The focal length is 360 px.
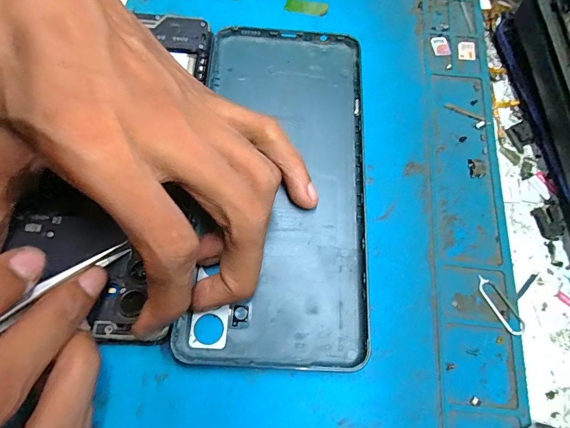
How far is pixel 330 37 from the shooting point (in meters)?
0.19

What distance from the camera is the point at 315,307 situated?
146 mm

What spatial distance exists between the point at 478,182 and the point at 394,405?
10.6cm

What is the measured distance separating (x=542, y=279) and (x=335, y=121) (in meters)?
0.12

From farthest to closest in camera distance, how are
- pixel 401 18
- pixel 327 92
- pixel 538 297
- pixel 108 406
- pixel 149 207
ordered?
1. pixel 401 18
2. pixel 327 92
3. pixel 538 297
4. pixel 108 406
5. pixel 149 207

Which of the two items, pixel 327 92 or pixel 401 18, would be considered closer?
pixel 327 92

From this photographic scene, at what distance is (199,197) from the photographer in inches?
4.85

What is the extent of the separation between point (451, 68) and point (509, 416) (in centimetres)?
16.4

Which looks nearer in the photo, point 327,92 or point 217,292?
point 217,292

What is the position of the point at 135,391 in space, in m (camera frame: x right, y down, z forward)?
(-0.055, 0.065, 0.133)

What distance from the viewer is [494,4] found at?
8.29 inches

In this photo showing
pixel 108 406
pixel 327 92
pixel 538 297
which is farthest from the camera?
pixel 327 92

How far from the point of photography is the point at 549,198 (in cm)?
17.0

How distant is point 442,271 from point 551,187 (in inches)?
2.82

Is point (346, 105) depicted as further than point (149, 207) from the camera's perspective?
Yes

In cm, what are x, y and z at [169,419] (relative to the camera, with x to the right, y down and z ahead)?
(-4.2, 7.4, 13.1)

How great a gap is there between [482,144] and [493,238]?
0.159 ft

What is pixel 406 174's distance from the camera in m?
0.17

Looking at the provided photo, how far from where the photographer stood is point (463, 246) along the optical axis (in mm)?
159

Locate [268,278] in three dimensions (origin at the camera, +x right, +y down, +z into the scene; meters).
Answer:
(-0.007, 0.027, 0.150)

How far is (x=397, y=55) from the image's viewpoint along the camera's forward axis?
0.641ft

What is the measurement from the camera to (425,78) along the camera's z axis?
192 mm

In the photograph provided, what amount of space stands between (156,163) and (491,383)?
148 mm
